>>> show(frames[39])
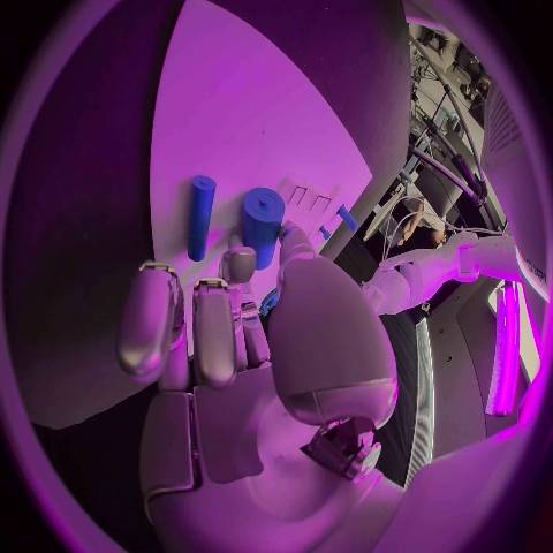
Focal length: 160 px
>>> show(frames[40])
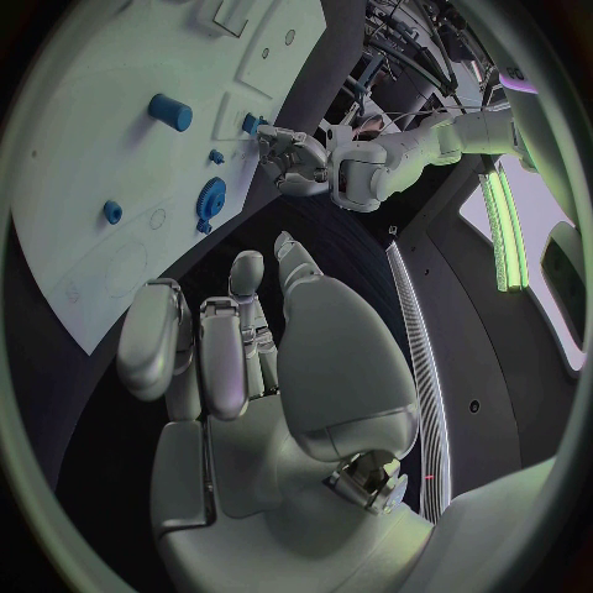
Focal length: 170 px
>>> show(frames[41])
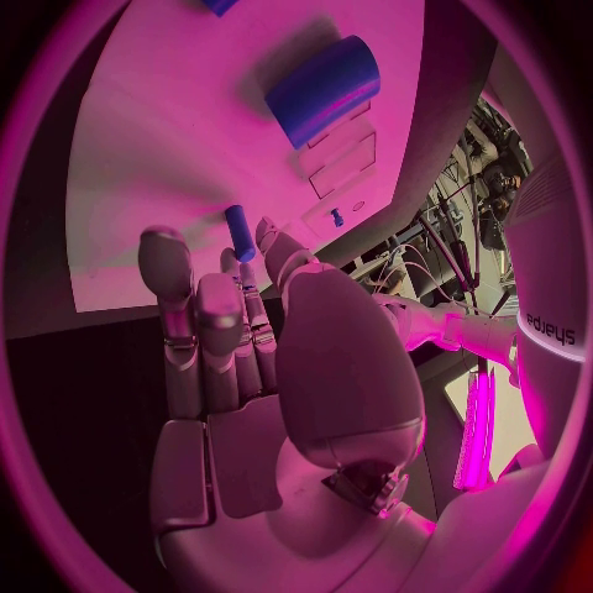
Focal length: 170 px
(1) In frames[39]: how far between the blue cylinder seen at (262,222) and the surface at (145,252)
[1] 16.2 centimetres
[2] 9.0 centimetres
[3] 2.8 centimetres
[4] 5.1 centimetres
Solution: 2
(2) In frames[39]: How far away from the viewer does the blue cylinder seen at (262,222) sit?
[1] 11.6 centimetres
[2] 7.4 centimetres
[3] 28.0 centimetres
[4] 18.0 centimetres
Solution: 1
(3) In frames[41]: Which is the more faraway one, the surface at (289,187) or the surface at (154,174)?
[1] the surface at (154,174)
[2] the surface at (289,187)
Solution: 2
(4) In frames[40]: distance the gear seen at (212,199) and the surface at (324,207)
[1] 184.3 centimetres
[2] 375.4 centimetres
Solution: 1
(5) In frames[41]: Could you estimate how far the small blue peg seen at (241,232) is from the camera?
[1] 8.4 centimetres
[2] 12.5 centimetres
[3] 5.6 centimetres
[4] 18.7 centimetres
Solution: 2
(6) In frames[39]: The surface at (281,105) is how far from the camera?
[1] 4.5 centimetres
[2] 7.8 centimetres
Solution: 2
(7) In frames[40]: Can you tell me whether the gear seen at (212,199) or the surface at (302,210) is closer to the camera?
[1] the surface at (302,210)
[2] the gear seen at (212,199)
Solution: 2
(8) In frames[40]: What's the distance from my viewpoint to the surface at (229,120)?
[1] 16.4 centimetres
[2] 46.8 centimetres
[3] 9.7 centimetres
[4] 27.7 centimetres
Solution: 1
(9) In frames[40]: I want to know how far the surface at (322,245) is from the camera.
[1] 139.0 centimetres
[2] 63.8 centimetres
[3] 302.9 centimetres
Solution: 1
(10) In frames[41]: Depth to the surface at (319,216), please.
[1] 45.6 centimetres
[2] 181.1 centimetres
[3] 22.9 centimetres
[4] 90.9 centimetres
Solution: 3
